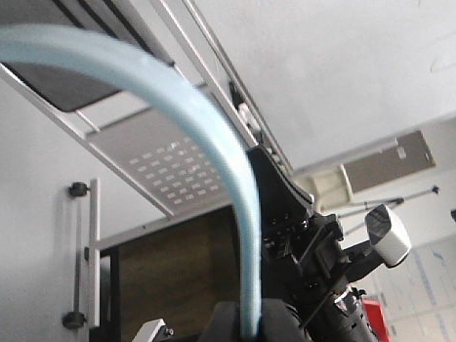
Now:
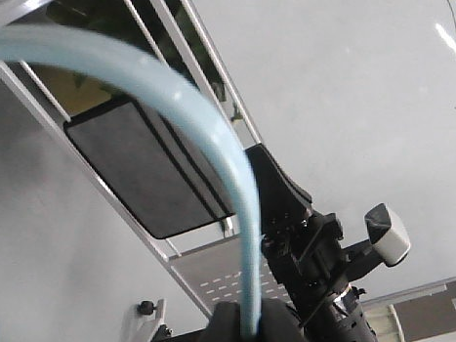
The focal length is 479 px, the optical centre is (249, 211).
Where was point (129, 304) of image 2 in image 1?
[57, 186]
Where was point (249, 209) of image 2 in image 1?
moved
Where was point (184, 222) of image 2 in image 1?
[93, 89]
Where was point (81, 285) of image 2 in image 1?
out of view
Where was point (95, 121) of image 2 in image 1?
out of view
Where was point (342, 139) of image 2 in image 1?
out of view
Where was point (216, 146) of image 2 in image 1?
moved
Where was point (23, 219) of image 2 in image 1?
out of view
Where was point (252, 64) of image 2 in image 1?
out of view
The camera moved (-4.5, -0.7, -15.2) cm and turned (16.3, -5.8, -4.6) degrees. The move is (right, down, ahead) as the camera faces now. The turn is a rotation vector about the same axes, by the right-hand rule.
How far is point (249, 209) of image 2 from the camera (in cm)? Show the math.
Same point in image 1: it moved, so can't triangulate
Estimated depth ≈ 9.7 cm
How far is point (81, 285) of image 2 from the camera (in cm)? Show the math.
Same point in image 1: out of view, so can't triangulate
Estimated depth ≈ 166.1 cm
